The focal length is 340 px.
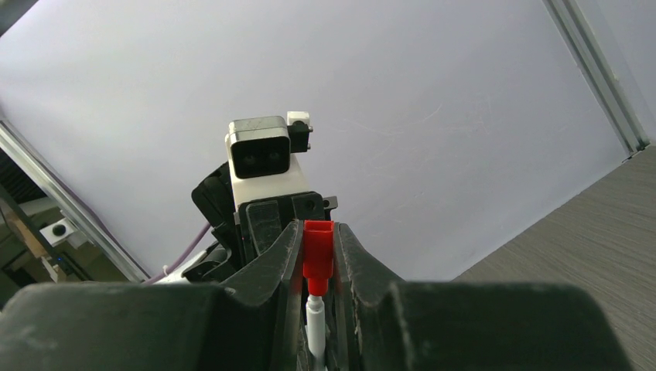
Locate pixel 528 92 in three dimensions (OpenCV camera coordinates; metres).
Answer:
(0.417, -0.198, 0.675)

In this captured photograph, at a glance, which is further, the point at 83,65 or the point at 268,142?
the point at 83,65

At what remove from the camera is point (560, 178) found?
714mm

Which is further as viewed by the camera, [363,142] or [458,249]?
[458,249]

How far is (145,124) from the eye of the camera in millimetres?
677

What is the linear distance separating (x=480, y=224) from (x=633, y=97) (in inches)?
14.71

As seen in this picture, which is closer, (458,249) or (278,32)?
(278,32)

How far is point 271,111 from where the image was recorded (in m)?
0.68

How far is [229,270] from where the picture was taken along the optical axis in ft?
1.09

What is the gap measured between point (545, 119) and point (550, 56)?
0.408ft

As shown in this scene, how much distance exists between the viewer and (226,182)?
31.6 centimetres

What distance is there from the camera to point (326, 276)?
0.14 m

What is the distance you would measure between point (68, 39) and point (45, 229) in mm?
383

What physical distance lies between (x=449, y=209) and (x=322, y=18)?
0.47 m

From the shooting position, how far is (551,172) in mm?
711

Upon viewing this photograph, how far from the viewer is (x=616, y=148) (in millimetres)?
701

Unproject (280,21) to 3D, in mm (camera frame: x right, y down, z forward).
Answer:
(-83, -324, 640)
